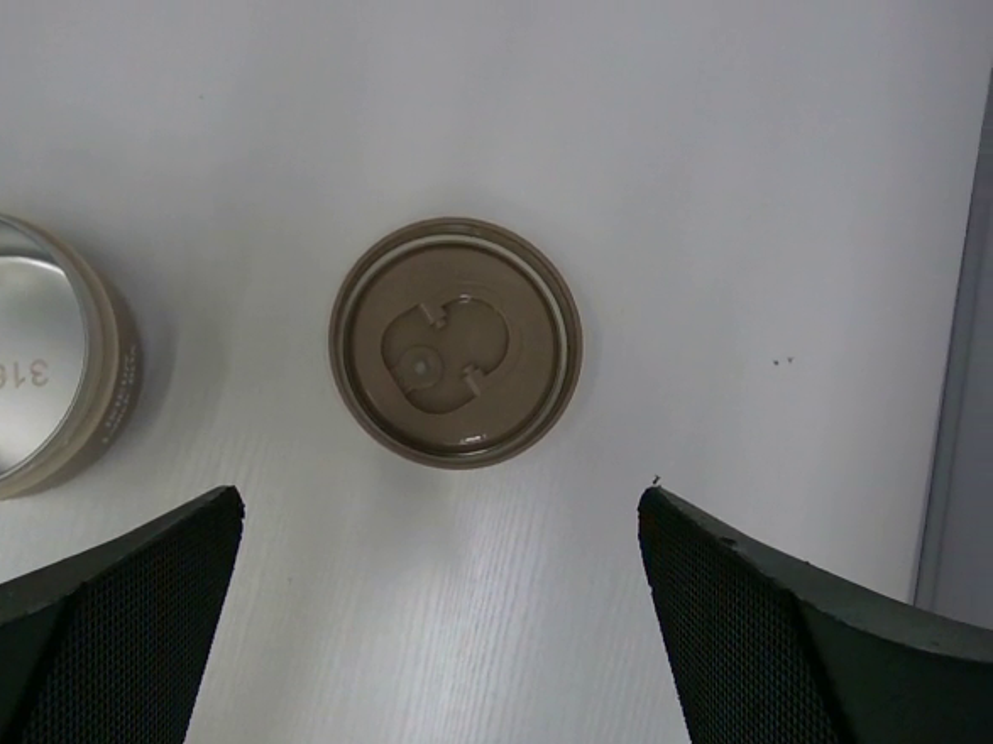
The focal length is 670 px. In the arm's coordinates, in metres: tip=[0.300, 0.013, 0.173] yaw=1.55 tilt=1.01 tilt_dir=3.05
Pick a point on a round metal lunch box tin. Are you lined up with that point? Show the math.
Round metal lunch box tin: at (24, 345)
Spot straight below the gripper: (398, 501)
Gap right in the picture ~ -0.168 m
Gap up in the picture ~ 0.069 m
Picture right, in the arm's axes = (cos(yaw), sin(yaw)) = (cos(1.55), sin(1.55)) = (0.021, 1.000)
Picture up, in the arm's axes = (-sin(yaw), cos(yaw)) = (-1.000, 0.021)
Move = gap right * picture right + gap up * picture up = -0.168 * (0.021, 1.000) + 0.069 * (-1.000, 0.021) = (-0.073, -0.167) m
Target = tip + move = (0.300, 0.013) + (-0.073, -0.167) = (0.227, -0.154) m
Distance to move = sqrt((-0.073)**2 + (-0.167)**2) = 0.182 m
Lined up (within 0.02 m)? 0.182 >= 0.02, so no
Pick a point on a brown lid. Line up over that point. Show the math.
Brown lid: at (457, 342)
Spot straight below the gripper: (398, 501)
Gap right in the picture ~ 0.025 m
Gap up in the picture ~ 0.075 m
Picture right, in the arm's axes = (cos(yaw), sin(yaw)) = (cos(1.55), sin(1.55)) = (0.021, 1.000)
Picture up, in the arm's axes = (-sin(yaw), cos(yaw)) = (-1.000, 0.021)
Move = gap right * picture right + gap up * picture up = 0.025 * (0.021, 1.000) + 0.075 * (-1.000, 0.021) = (-0.074, 0.027) m
Target = tip + move = (0.300, 0.013) + (-0.074, 0.027) = (0.226, 0.040) m
Distance to move = sqrt((-0.074)**2 + 0.027**2) = 0.079 m
Lined up before the move (within 0.02 m)? 0.079 >= 0.02, so no
